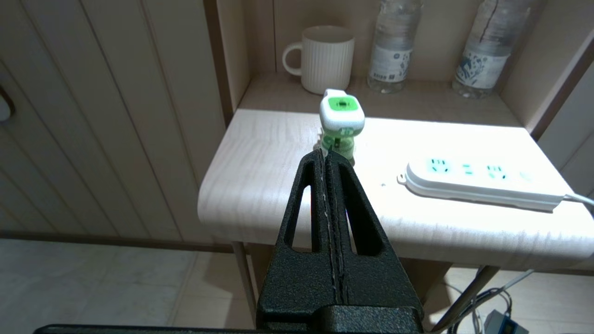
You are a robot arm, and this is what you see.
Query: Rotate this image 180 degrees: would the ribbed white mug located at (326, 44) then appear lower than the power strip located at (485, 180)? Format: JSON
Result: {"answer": "yes"}
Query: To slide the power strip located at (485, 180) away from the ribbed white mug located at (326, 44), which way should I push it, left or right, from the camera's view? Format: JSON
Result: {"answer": "right"}
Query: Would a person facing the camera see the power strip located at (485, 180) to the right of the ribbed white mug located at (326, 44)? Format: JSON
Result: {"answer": "no"}
